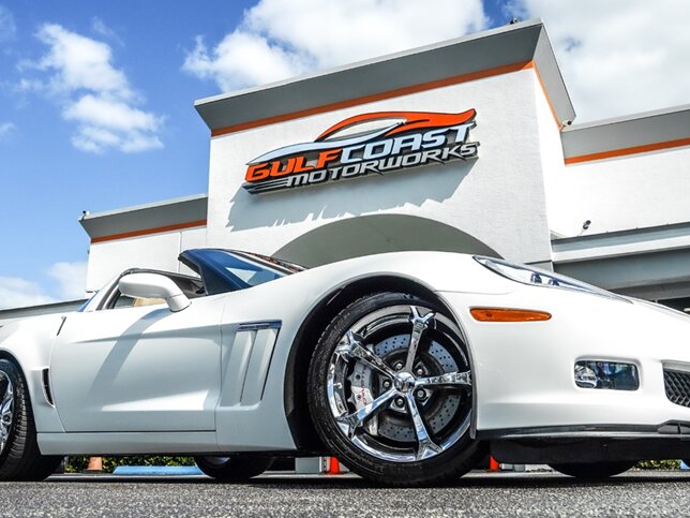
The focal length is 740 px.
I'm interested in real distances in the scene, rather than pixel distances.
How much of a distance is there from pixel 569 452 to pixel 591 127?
14.0 meters

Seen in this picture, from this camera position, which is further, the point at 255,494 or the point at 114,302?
the point at 114,302

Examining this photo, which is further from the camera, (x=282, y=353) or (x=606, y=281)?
(x=606, y=281)

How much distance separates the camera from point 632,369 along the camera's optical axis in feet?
9.26

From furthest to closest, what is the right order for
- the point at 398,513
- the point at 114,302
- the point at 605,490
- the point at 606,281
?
the point at 606,281 > the point at 114,302 > the point at 605,490 > the point at 398,513

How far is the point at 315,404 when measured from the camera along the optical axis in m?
3.14

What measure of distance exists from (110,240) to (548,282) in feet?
63.4

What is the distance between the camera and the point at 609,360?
9.16ft

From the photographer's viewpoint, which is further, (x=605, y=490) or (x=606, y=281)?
(x=606, y=281)

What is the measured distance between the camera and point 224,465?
506 centimetres

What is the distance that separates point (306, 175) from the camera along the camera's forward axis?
15994 mm

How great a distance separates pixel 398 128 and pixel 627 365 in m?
12.6

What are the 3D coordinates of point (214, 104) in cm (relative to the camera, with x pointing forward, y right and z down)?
(1710, -299, -355)

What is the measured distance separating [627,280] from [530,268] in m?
11.3

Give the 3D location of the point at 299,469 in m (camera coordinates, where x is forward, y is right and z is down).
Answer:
(13.47, -0.81, 3.77)

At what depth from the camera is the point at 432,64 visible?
14950 millimetres

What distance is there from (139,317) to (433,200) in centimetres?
1117

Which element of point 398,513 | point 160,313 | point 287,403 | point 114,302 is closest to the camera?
point 398,513

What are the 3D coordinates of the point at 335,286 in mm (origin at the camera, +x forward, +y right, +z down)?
(3275, -39, 122)

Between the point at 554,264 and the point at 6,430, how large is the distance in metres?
11.1

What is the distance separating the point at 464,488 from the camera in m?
2.74

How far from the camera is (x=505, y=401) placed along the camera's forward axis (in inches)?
108

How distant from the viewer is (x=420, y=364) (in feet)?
9.91
